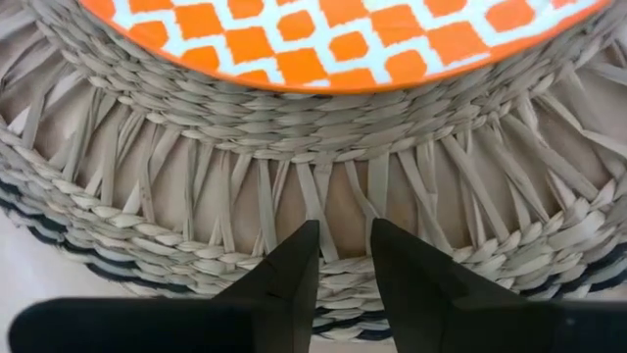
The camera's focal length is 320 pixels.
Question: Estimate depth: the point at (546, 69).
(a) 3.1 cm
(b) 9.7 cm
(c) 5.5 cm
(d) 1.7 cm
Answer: (b)

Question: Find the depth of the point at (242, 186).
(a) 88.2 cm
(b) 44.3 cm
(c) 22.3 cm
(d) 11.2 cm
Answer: (d)

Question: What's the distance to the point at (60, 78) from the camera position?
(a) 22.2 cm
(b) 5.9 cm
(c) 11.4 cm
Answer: (c)

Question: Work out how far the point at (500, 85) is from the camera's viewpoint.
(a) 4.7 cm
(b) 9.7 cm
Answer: (b)

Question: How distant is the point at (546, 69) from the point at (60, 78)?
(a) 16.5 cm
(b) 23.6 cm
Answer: (a)

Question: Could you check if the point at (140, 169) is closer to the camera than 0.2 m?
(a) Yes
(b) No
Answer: (a)

